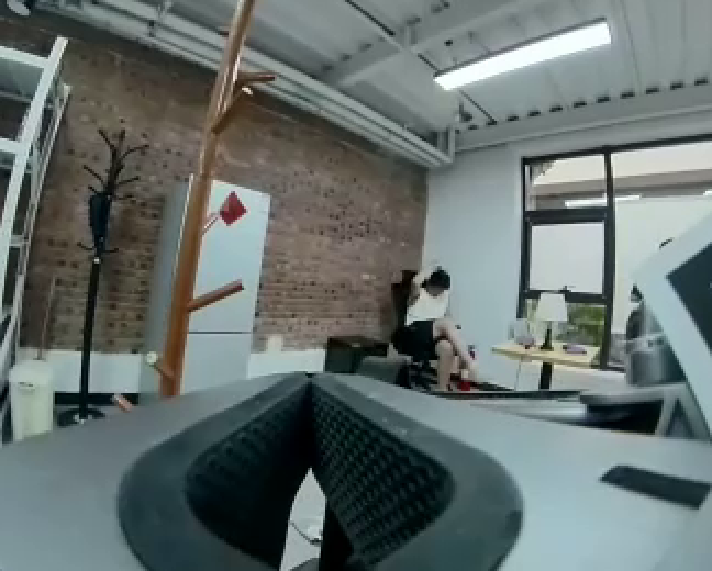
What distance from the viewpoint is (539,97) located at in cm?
261.1

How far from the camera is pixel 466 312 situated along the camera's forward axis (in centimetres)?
359.2

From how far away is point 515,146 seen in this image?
3.254 m

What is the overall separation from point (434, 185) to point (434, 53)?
183.3cm

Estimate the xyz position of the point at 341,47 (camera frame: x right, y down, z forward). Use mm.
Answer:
(-57, -1810, 2126)

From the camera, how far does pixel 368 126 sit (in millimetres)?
2804

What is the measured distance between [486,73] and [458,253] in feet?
6.937

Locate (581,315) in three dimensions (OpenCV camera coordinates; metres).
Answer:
(2.173, 0.350, 3.032)

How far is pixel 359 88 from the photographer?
270.6 centimetres

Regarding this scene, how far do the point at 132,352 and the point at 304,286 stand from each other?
142.9 centimetres

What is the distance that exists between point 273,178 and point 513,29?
2.072 meters

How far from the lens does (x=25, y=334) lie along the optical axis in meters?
1.399

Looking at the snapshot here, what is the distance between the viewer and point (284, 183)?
8.279 ft

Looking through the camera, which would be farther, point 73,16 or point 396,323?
point 396,323

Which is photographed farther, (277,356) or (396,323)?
(396,323)

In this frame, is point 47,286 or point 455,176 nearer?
point 47,286

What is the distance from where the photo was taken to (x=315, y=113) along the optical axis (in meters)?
2.592

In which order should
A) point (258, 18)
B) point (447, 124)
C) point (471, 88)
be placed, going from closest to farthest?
point (258, 18) → point (471, 88) → point (447, 124)

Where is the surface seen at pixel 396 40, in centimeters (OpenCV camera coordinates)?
(32.7, -160.3, 184.1)

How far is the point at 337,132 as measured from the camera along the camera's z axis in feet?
9.341

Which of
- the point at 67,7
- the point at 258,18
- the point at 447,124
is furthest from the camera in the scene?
the point at 447,124

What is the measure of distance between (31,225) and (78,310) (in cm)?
58.9

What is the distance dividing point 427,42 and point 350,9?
547mm
